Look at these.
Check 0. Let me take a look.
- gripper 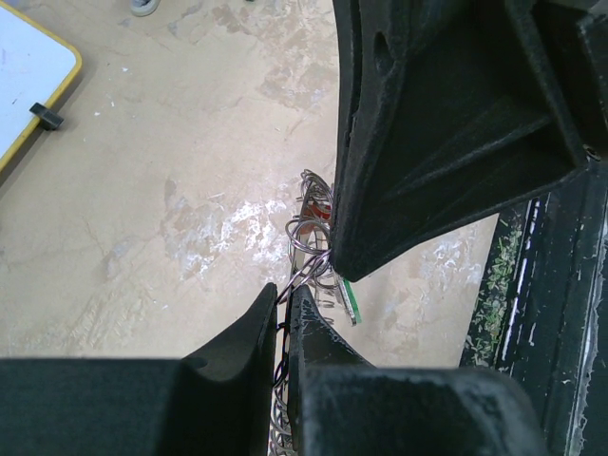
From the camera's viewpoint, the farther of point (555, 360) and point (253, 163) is point (253, 163).
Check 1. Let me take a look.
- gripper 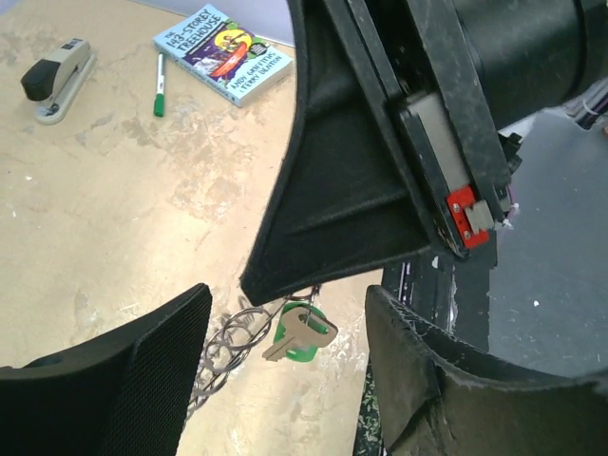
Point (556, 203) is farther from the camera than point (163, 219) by 10.1cm.
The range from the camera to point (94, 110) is 54.4cm.
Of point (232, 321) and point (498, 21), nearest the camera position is point (498, 21).
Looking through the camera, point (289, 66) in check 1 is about 63.2cm away.
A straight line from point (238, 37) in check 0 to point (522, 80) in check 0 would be 46.7cm long.
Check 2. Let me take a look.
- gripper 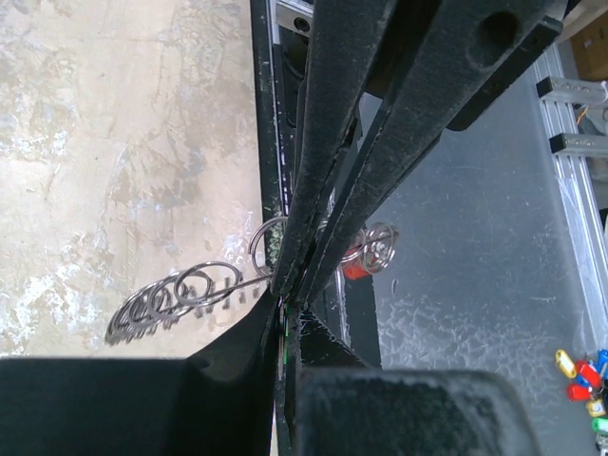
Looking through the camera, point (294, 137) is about 50.8cm away.
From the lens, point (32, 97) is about 41.1cm away.
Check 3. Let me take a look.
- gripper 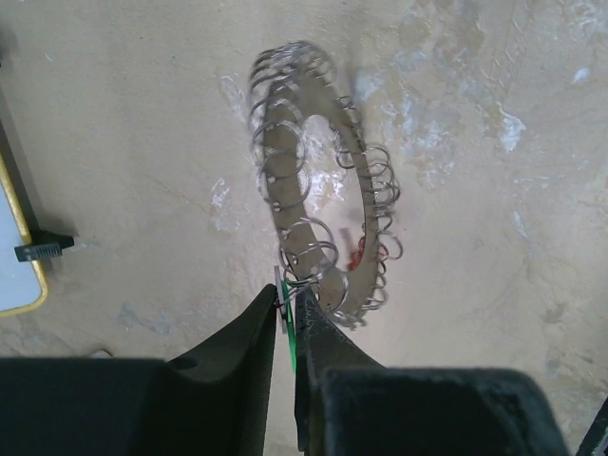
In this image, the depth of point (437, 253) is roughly 29.1cm.
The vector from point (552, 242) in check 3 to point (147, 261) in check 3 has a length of 33.4cm.
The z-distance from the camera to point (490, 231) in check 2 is 58.2cm.
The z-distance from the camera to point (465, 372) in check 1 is 6.4cm.
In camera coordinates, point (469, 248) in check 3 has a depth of 28.5cm.
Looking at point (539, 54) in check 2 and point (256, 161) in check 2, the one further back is point (256, 161) in check 2.
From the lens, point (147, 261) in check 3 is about 33.3cm away.
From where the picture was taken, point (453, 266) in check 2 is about 54.3cm away.
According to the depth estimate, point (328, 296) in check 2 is 47.1cm from the camera.
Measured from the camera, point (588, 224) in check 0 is 35.1cm away.
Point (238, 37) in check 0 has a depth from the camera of 47.5cm.
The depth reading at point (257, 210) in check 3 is 29.5cm.
